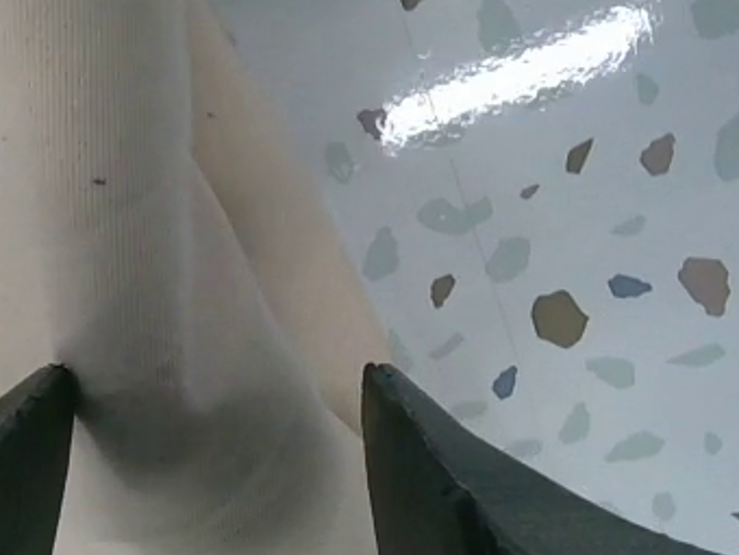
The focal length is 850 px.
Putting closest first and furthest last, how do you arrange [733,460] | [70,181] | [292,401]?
[70,181]
[292,401]
[733,460]

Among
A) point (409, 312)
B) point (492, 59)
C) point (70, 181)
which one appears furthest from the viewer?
point (409, 312)

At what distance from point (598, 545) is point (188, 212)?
8.1 centimetres

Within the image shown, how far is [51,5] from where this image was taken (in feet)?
0.36

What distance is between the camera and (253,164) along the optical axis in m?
0.20

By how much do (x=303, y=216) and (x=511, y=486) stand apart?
13.2 cm

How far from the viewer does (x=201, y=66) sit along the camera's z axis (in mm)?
186

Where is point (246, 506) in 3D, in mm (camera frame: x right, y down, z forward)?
(-24, 44, 163)

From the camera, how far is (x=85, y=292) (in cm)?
12.9

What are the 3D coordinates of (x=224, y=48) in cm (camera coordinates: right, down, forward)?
(-3.5, -5.5, 20.0)

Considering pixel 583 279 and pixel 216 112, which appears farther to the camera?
pixel 583 279

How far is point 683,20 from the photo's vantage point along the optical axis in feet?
0.70

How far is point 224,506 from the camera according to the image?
0.16 meters

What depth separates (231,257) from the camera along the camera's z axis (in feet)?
0.49

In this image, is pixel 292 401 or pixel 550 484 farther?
pixel 292 401

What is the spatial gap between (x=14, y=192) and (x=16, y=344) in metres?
0.04

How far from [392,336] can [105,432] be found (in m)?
0.12

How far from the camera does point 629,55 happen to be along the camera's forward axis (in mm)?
215

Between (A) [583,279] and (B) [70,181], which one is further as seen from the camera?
(A) [583,279]

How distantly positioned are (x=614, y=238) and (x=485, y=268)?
35 millimetres

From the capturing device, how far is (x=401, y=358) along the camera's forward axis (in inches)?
9.78

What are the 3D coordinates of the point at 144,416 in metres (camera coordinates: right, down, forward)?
(-0.038, 0.024, 0.141)

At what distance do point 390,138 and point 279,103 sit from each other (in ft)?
0.10
